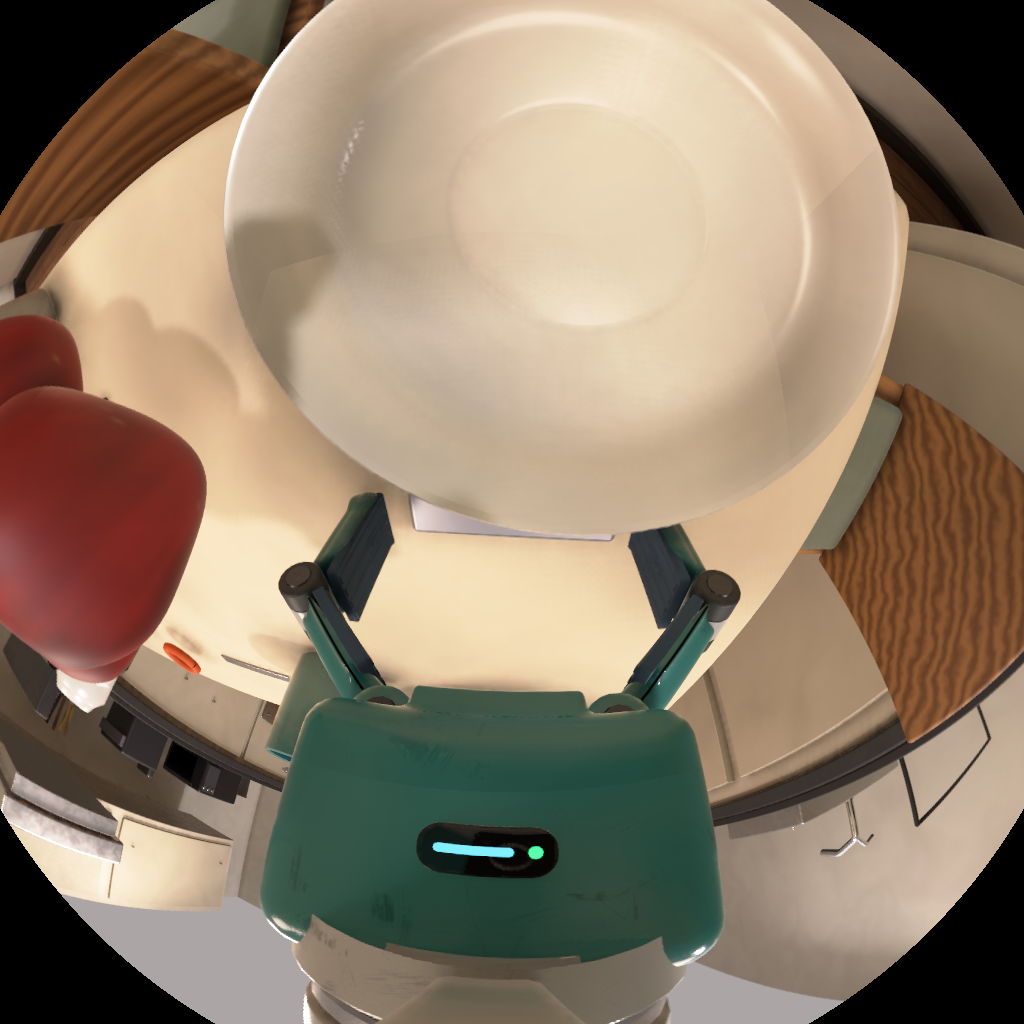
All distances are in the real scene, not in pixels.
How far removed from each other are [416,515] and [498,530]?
0.035 meters

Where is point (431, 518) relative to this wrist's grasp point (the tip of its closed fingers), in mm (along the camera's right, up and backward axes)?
(-33, 0, -12)

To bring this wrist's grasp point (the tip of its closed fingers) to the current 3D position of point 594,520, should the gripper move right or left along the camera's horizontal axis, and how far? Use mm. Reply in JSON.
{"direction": "right", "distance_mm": 24}

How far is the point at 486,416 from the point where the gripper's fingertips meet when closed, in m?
0.044

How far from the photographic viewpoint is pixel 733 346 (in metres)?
0.091

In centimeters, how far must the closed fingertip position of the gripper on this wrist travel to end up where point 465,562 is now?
5.0

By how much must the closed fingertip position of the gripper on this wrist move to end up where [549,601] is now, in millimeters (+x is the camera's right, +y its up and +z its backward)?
(21, -47, -56)

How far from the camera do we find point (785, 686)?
757mm

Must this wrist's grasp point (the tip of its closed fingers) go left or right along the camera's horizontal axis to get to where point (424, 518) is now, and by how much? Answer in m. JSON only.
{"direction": "left", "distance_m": 0.037}

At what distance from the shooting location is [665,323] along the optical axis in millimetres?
94

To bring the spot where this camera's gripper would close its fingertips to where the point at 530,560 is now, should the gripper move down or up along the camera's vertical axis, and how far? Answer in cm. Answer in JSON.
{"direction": "down", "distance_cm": 2.1}

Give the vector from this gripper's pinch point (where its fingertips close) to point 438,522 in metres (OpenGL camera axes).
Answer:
(-0.031, -0.002, -0.013)

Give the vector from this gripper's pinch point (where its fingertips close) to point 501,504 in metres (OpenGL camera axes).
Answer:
(-0.002, 0.005, 0.037)

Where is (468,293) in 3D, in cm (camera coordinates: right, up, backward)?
(-1.3, 6.5, -9.2)

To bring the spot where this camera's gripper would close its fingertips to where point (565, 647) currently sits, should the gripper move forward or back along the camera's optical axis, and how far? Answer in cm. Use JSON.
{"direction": "forward", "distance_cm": 8.7}

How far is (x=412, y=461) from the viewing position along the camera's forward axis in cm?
9.5

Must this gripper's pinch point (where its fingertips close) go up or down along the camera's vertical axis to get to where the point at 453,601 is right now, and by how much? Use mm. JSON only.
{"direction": "down", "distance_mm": 48}

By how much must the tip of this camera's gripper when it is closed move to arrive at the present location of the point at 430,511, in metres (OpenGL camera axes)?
(-0.033, 0.003, -0.009)
